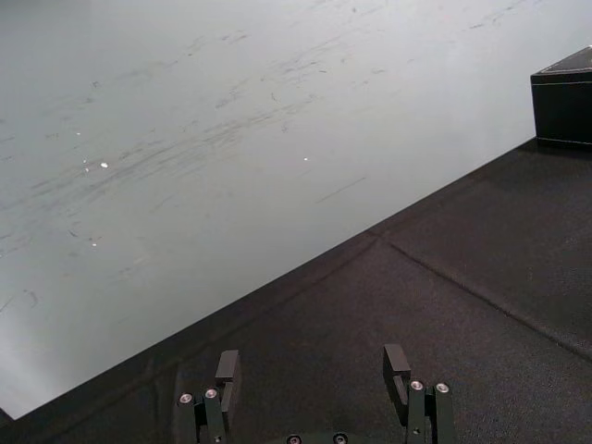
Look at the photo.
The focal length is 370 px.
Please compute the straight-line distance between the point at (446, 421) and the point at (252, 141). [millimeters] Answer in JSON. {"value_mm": 551}
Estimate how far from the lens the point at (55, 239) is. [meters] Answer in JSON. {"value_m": 0.592}
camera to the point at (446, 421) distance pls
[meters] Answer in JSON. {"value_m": 0.128}
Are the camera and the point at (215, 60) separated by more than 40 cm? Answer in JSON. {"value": true}
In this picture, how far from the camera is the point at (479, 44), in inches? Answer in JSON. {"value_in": 27.1}
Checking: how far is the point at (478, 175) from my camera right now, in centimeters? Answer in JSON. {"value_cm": 57.6}
